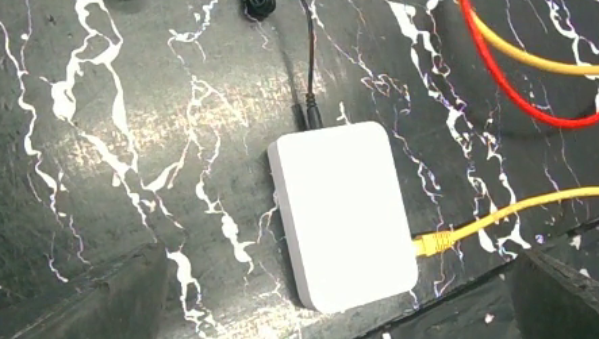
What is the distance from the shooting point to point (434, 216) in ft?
1.246

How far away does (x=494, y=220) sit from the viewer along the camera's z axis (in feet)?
1.276

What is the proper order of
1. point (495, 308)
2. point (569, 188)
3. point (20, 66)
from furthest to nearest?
1. point (569, 188)
2. point (495, 308)
3. point (20, 66)

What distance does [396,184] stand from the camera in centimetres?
34.9

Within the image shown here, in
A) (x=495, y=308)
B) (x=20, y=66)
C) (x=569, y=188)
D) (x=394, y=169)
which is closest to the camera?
(x=20, y=66)

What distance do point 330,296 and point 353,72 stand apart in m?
0.144

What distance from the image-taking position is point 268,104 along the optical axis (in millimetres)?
355

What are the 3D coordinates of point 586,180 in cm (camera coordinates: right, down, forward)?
(21.8, 0.8, 42.6)

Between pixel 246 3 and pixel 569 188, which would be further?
pixel 569 188

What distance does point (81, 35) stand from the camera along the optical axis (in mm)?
327

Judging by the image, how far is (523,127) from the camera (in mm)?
415

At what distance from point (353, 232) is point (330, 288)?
34mm

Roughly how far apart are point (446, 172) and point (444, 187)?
0.034 feet

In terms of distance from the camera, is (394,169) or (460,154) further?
(460,154)

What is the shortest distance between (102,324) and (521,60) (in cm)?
35.3

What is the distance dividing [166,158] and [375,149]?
0.392ft

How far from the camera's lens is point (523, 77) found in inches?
16.59

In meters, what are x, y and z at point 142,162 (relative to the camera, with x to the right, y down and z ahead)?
(-0.085, -0.003, 0.327)

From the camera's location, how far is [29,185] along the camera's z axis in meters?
0.308

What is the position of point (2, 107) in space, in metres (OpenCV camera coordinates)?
(-0.150, -0.031, 0.310)

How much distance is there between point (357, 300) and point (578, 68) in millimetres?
233

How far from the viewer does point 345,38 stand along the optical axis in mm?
379
